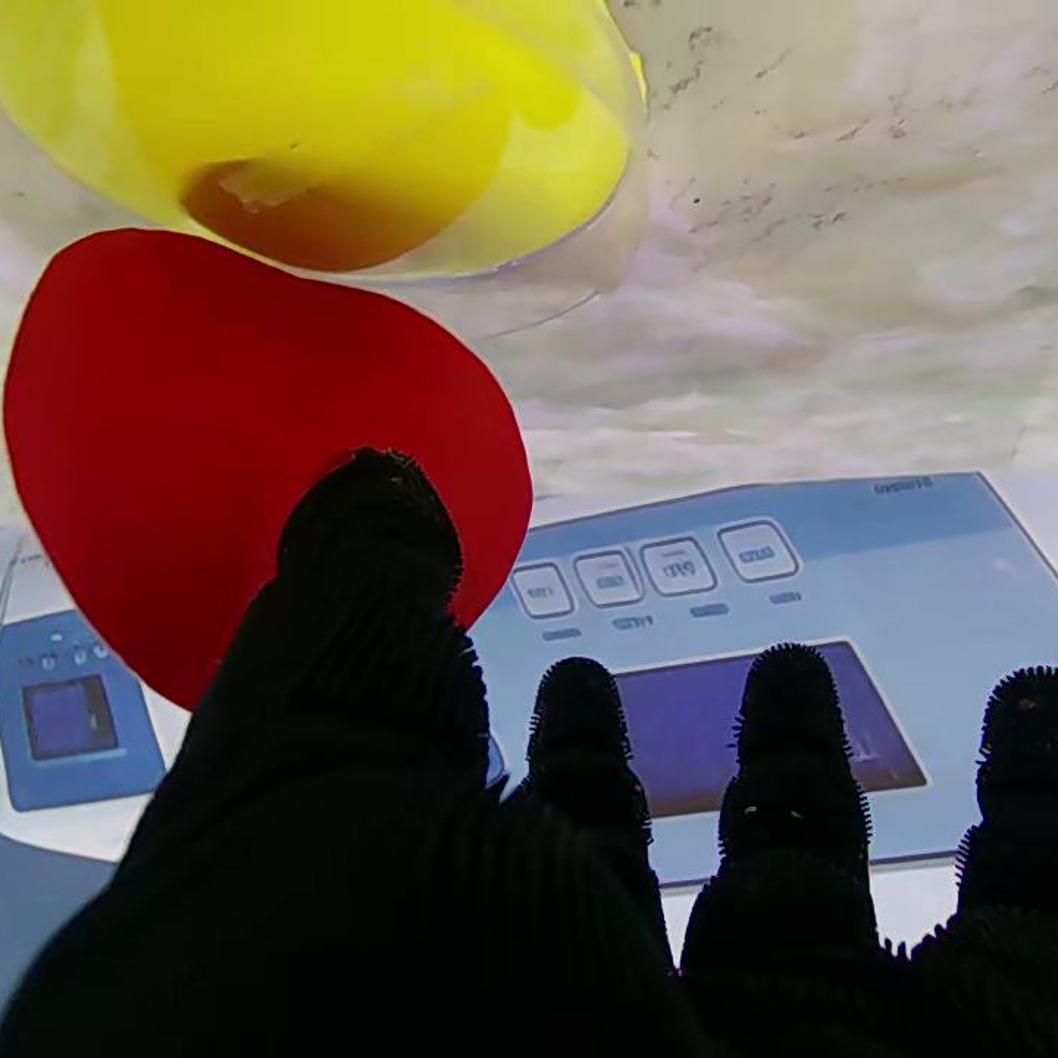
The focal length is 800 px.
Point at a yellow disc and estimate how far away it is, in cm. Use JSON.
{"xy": [348, 134], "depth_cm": 11.2}
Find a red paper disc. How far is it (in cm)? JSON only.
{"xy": [212, 372], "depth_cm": 11.2}
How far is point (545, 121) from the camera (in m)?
0.111
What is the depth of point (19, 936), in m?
0.376
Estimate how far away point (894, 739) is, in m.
0.343
